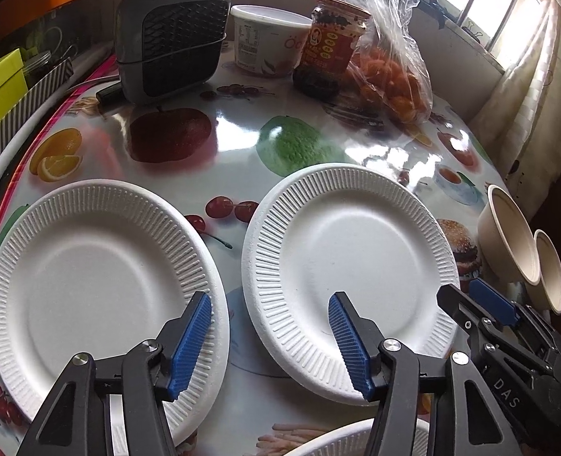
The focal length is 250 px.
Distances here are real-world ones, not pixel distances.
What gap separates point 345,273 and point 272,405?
0.10 meters

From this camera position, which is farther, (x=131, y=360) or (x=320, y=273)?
(x=320, y=273)

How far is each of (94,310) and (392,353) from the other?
151 mm

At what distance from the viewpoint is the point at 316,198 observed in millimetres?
175

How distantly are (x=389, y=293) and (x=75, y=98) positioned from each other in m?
0.40

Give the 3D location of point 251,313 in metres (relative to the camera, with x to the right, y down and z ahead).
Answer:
(-0.015, 0.046, 0.128)

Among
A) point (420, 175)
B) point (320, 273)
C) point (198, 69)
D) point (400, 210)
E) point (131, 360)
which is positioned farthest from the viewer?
point (420, 175)

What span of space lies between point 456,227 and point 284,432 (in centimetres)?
25.9

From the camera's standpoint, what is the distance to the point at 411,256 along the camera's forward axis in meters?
0.18

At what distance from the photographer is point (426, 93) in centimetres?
29.4

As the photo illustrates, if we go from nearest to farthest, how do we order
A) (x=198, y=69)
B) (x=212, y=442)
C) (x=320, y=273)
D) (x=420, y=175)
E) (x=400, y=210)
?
(x=212, y=442) < (x=320, y=273) < (x=400, y=210) < (x=198, y=69) < (x=420, y=175)

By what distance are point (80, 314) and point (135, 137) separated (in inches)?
6.18

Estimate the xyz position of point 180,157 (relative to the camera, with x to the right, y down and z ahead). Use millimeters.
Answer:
(-81, -58, 186)

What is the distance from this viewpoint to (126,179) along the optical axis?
16.4 cm

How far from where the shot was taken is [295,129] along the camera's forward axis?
0.775 feet

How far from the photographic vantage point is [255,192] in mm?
184

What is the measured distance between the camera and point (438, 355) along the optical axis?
0.13 m

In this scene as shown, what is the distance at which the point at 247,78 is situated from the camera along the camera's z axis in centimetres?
27.9

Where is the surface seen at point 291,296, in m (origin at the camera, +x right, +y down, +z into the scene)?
(0.007, 0.040, 0.142)

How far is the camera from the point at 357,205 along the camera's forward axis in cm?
18.7

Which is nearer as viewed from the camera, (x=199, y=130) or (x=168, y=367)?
(x=168, y=367)

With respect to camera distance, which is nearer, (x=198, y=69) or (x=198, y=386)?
(x=198, y=386)

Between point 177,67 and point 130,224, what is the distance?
16.4 cm
